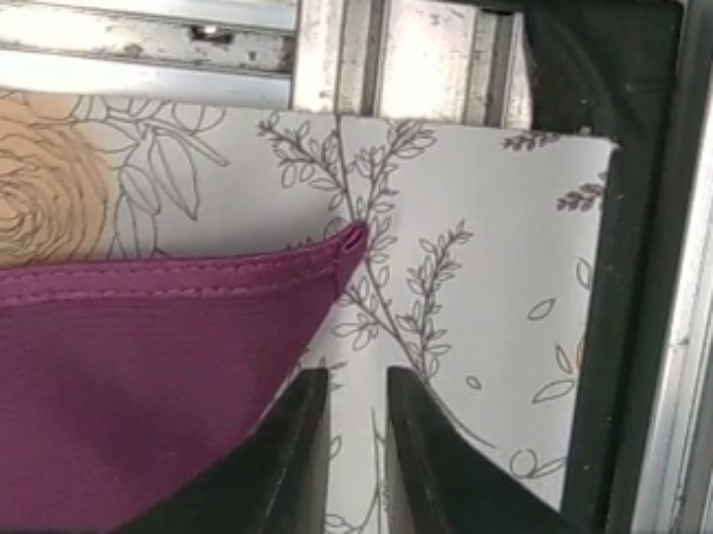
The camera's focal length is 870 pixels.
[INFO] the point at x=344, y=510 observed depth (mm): 191
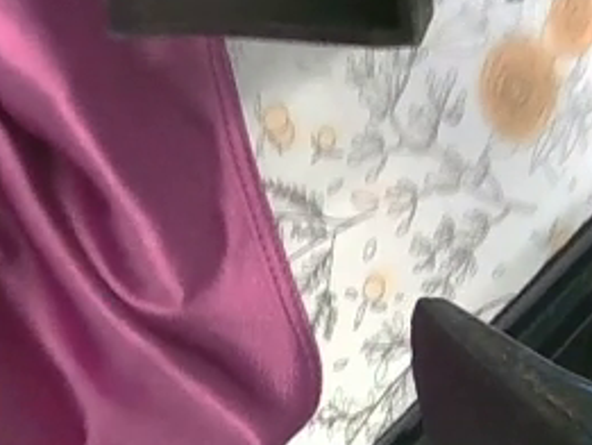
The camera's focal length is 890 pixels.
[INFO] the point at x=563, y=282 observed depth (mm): 362
